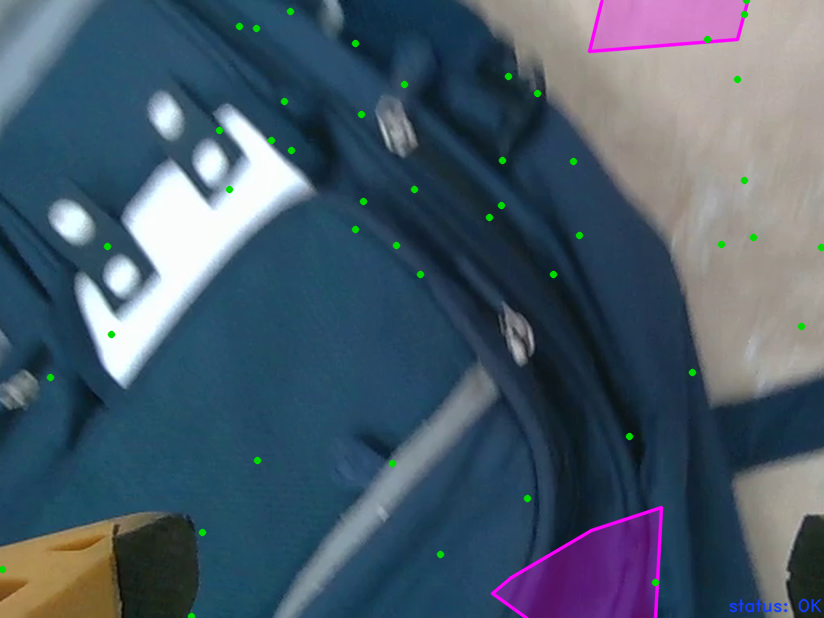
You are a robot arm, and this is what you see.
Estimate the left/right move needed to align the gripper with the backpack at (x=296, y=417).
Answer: Left 61 millimetres.
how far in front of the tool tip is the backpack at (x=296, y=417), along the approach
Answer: Approx. 89 millimetres.
